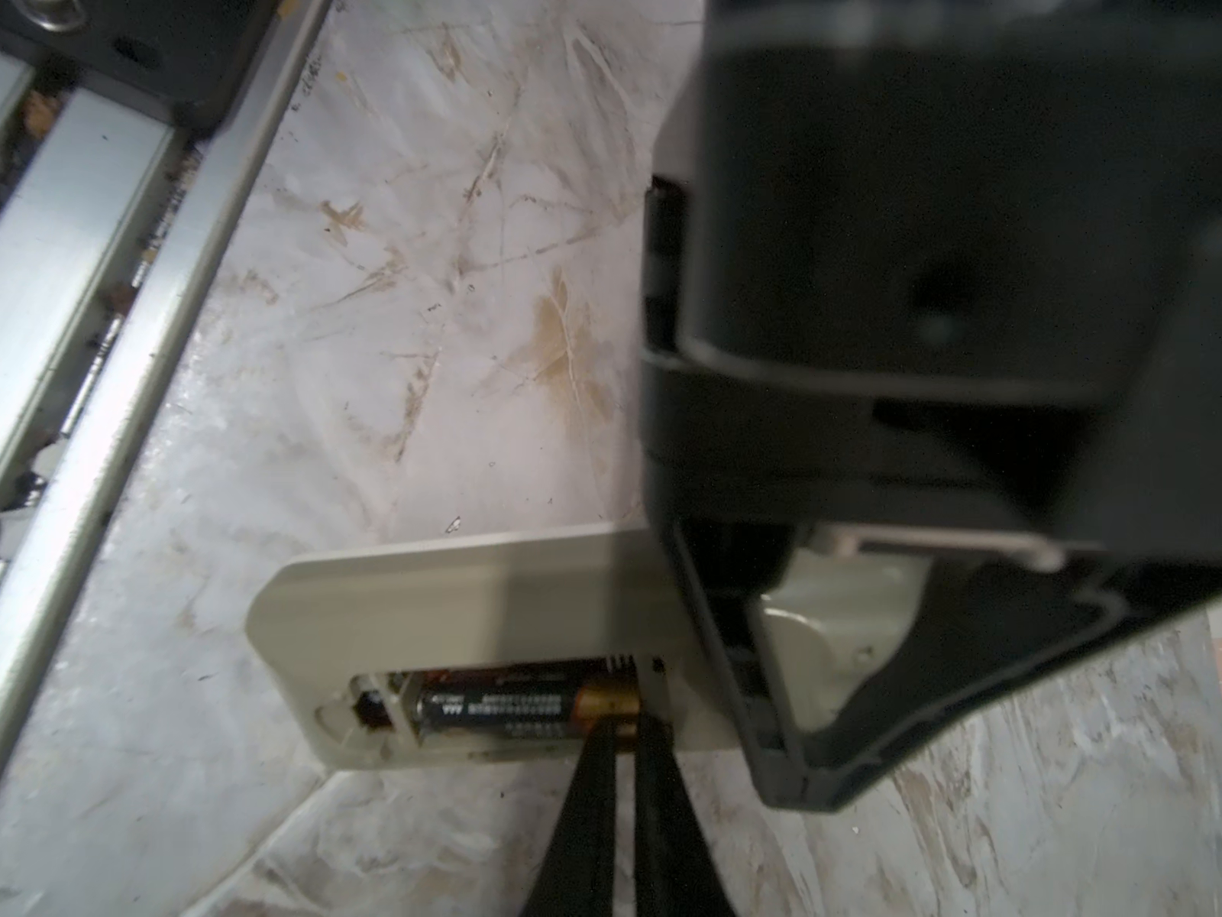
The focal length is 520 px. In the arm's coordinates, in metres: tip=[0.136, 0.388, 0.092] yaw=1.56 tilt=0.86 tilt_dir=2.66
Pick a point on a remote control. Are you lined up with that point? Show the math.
Remote control: at (460, 587)
Where the gripper would land if lowered vertically: (504, 690)
Error right in the picture ≈ -0.030 m
Error up in the picture ≈ 0.027 m
Picture right, in the arm's axes = (cos(yaw), sin(yaw)) = (cos(1.56), sin(1.56)) = (0.011, 1.000)
Picture up, in the arm's axes = (-sin(yaw), cos(yaw)) = (-1.000, 0.011)
Move = error right × picture right + error up × picture up = -0.030 × (0.011, 1.000) + 0.027 × (-1.000, 0.011) = (-0.027, -0.030) m
Target = tip + move = (0.136, 0.388) + (-0.027, -0.030) = (0.109, 0.358) m
Length of the move = √((-0.027)² + (-0.030)²) = 0.040 m
Lined up (within 0.02 m)? 0.040 ≥ 0.02, so no
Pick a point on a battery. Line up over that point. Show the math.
Battery: at (509, 708)
Where the gripper would land if lowered vertically: (504, 690)
Error right in the picture ≈ -0.018 m
Error up in the picture ≈ 0.007 m, after correcting for the viewing angle (in raw pixels, the point is below the landing spot)
Picture right, in the arm's axes = (cos(yaw), sin(yaw)) = (cos(1.56), sin(1.56)) = (0.011, 1.000)
Picture up, in the arm's axes = (-sin(yaw), cos(yaw)) = (-1.000, 0.011)
Move = error right × picture right + error up × picture up = -0.018 × (0.011, 1.000) + 0.007 × (-1.000, 0.011) = (-0.007, -0.018) m
Target = tip + move = (0.136, 0.388) + (-0.007, -0.018) = (0.129, 0.370) m
Length of the move = √((-0.007)² + (-0.018)²) = 0.019 m
Already lined up (within 0.02 m)? 0.019 < 0.02, so yes
